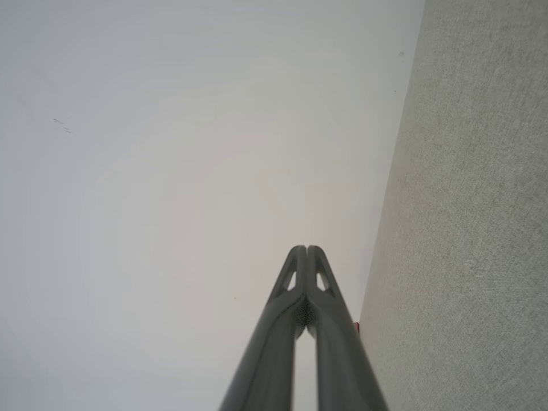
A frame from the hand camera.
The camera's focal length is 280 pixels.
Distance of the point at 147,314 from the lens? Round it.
92 centimetres

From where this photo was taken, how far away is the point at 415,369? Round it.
28 centimetres

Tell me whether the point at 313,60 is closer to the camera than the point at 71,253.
yes

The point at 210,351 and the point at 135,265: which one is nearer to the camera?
the point at 135,265

